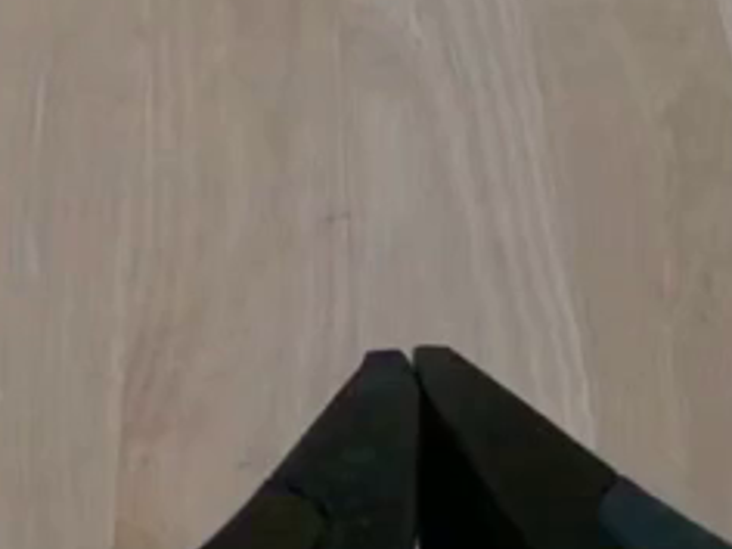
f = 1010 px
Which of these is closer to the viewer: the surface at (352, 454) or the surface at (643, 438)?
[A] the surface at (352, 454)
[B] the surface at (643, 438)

[A] the surface at (352, 454)

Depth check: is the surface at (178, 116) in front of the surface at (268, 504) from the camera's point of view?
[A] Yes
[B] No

[B] No

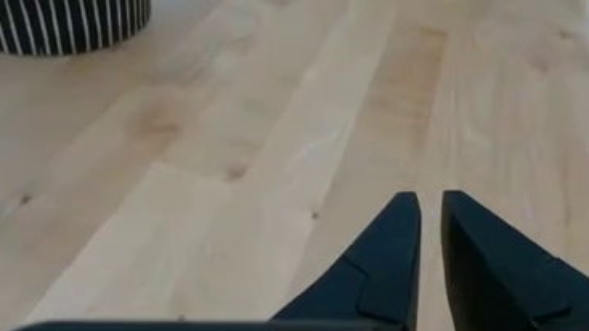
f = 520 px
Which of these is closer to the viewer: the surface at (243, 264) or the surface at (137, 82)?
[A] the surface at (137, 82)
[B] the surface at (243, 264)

[B] the surface at (243, 264)

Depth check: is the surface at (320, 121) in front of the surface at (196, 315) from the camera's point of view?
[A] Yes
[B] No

[B] No

